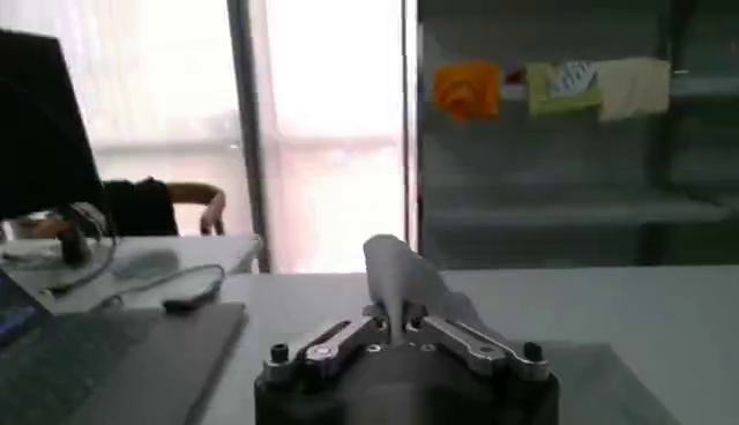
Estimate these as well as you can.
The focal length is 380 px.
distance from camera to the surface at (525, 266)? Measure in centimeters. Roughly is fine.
153
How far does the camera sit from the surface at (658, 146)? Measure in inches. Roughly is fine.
54
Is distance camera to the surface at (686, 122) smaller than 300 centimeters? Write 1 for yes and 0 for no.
1
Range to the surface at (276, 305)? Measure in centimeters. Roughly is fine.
53
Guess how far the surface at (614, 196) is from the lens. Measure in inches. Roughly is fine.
50
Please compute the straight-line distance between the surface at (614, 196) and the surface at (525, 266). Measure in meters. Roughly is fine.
0.42
